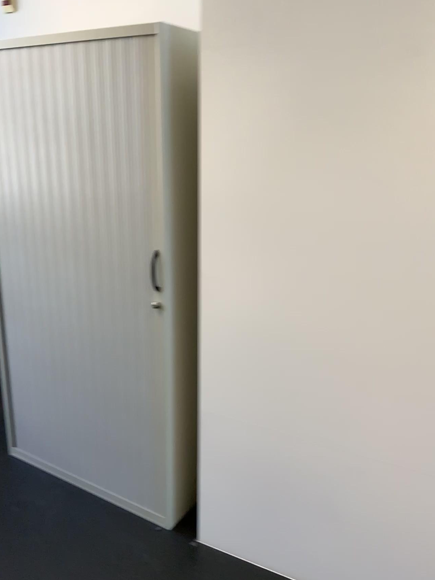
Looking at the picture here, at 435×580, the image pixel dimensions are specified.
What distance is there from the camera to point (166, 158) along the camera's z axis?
1853 mm

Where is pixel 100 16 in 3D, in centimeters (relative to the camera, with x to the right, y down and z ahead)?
(-51, -120, 239)

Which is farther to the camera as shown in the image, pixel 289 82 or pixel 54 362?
pixel 54 362

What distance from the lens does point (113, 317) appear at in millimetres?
2139

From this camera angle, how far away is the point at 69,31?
1908 millimetres

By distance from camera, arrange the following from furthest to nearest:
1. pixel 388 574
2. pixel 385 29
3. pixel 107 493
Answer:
pixel 107 493 > pixel 388 574 > pixel 385 29

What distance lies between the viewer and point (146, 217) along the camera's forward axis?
6.30 ft

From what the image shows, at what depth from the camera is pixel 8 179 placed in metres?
2.29

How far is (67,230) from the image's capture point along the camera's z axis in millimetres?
2166

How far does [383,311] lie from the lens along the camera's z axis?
1.60m

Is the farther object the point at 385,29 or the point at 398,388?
the point at 398,388

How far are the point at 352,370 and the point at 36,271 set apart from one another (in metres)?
1.39

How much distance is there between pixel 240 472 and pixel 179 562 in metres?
0.43

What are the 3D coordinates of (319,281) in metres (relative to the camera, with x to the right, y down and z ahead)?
(0.32, -0.03, 1.67)

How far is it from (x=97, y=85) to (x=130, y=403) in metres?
1.22

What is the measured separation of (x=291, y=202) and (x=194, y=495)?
136 centimetres

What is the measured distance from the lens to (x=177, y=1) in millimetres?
2234

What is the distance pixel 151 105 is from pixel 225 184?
0.37m

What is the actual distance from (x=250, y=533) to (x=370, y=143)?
1.46 metres

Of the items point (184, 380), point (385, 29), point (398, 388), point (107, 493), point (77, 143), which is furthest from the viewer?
point (107, 493)

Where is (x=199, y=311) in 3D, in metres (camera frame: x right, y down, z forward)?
(-0.06, 0.08, 1.94)

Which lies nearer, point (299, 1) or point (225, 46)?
point (299, 1)

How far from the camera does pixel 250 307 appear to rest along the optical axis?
181 centimetres
